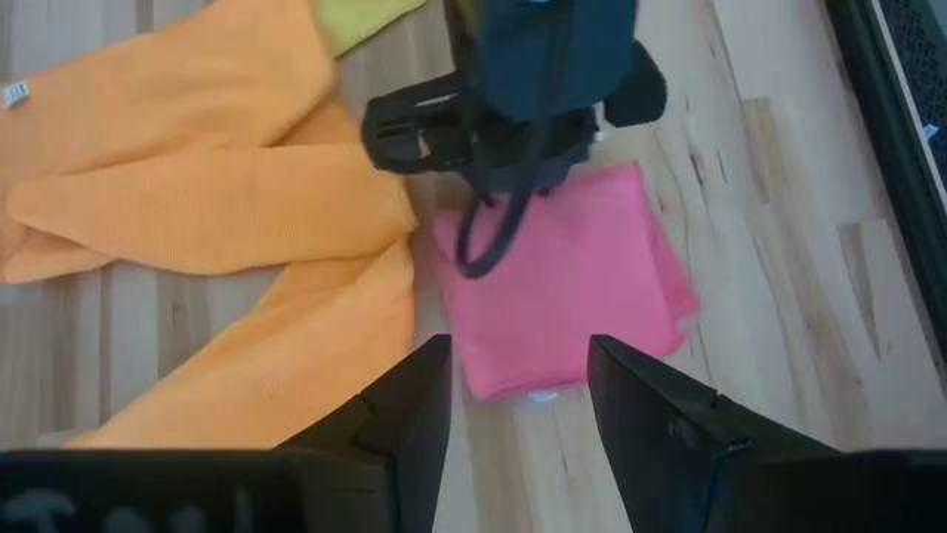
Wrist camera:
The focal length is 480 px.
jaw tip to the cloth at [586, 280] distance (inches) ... 10.3
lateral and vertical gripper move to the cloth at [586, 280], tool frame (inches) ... 2.9 to the right, 3.1 down
